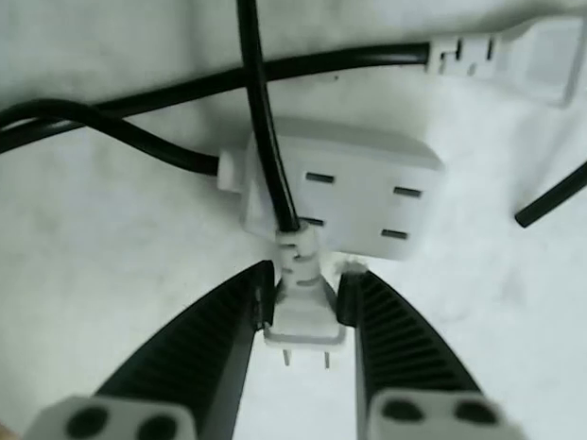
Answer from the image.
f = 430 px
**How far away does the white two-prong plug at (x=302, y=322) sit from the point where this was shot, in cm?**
12.0 centimeters

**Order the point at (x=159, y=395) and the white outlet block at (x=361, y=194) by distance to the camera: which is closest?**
the point at (x=159, y=395)

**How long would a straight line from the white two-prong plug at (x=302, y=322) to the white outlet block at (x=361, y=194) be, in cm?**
3.9 centimeters

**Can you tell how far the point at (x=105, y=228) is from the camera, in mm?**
127 millimeters

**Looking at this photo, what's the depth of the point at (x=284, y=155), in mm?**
104 millimeters

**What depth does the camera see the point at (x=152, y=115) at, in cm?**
11.5 centimeters

